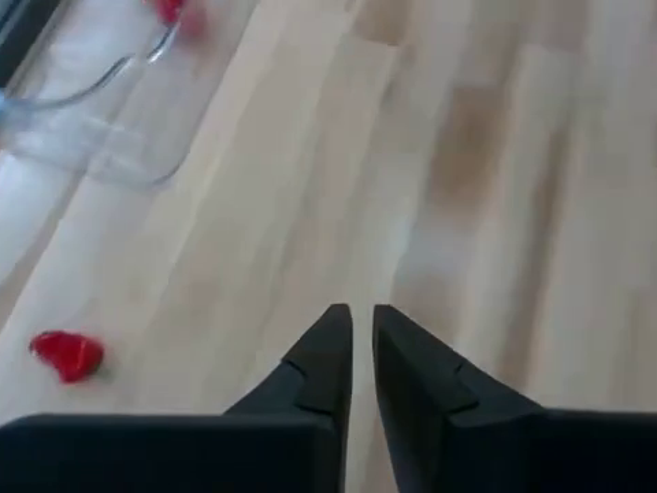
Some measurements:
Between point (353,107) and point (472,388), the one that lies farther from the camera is point (353,107).
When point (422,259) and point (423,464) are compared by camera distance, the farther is point (422,259).
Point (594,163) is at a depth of 29.4 cm.
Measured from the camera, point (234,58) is 33.4 cm away.
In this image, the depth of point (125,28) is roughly 34.6 cm.
